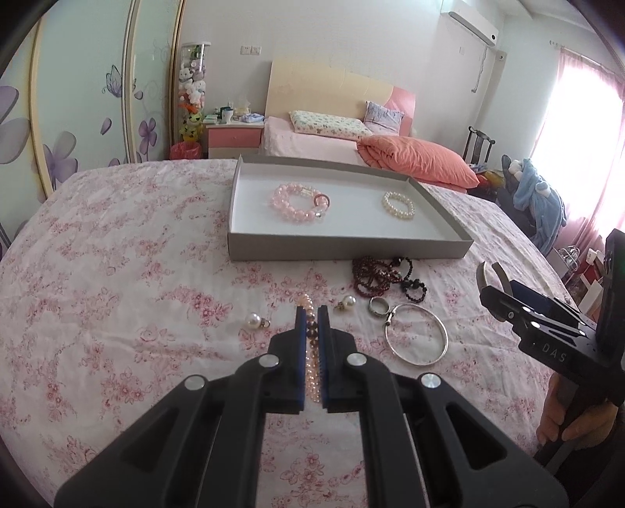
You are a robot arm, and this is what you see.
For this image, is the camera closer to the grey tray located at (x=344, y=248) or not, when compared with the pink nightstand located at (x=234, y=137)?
yes
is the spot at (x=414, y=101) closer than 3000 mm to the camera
yes
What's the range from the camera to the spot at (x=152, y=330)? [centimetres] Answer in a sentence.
Seen from the camera, the spot at (x=152, y=330) lies at a depth of 15.6 cm.
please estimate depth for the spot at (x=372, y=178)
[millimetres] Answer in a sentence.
The camera is separated from the spot at (x=372, y=178) by 421 mm.
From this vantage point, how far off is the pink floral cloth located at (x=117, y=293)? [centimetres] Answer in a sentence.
In camera coordinates, the pink floral cloth located at (x=117, y=293) has a depth of 16.7 cm.
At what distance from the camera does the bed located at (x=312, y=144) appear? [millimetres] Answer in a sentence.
In this image, the depth of the bed located at (x=312, y=144) is roughly 1482 mm.
